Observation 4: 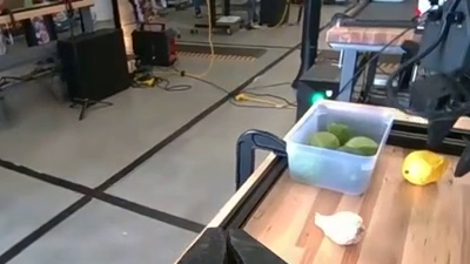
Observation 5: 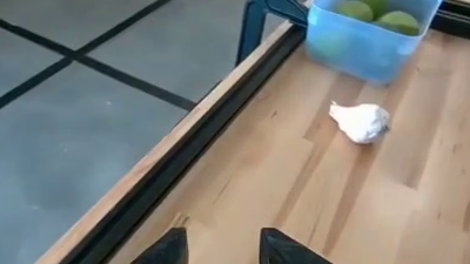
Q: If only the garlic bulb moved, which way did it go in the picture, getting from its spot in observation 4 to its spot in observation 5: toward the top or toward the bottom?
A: Toward the top
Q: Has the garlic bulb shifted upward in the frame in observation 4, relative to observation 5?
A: No
